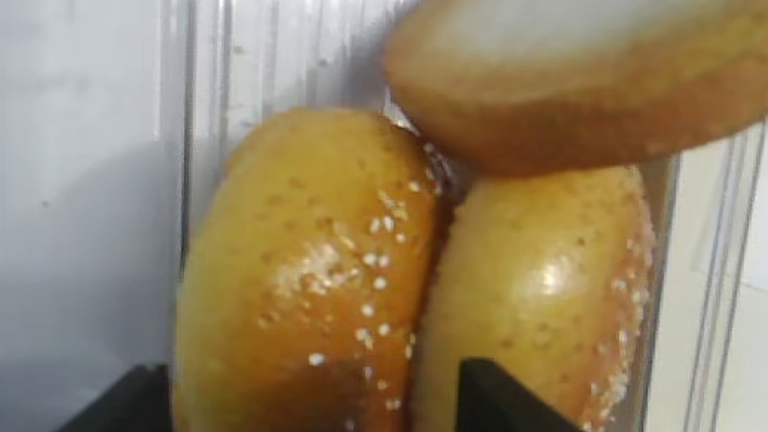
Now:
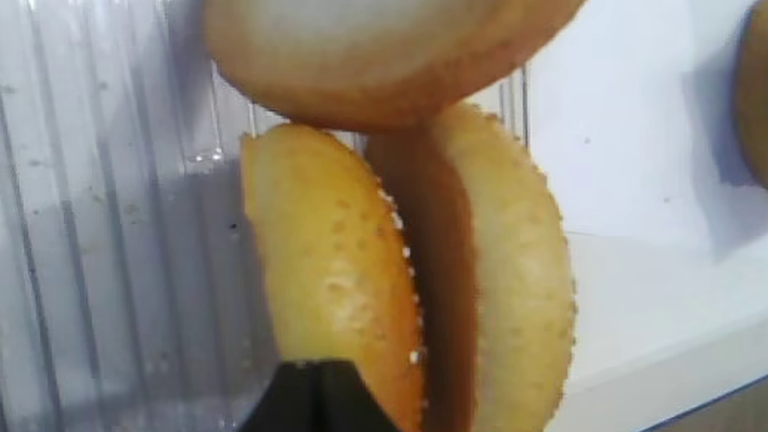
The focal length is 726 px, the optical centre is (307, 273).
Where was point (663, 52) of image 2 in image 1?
out of view
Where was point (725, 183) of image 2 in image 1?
out of view
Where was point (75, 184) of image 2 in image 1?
hidden
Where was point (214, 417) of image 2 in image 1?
hidden
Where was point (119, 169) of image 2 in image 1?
hidden
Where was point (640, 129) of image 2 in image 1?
out of view
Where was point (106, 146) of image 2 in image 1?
hidden
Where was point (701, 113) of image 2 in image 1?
out of view
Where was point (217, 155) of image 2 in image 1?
hidden
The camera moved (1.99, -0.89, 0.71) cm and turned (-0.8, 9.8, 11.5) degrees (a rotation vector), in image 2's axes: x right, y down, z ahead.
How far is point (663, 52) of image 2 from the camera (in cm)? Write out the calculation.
In image 1: out of view, so can't triangulate
Estimated depth ≈ 28.3 cm
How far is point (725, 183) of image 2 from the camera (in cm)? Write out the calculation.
In image 1: out of view, so can't triangulate
Estimated depth ≈ 31.6 cm
